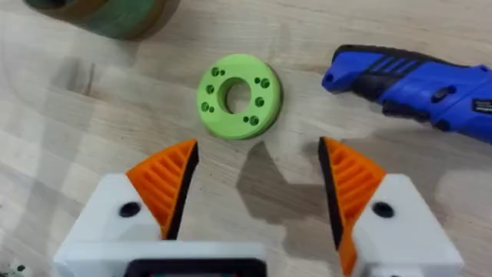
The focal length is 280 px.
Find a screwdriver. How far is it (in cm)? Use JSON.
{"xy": [416, 81], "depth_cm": 21.5}
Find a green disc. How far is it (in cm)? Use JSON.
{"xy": [239, 95], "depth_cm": 30.4}
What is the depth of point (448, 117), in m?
0.207
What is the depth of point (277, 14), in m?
0.300
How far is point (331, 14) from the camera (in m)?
0.281
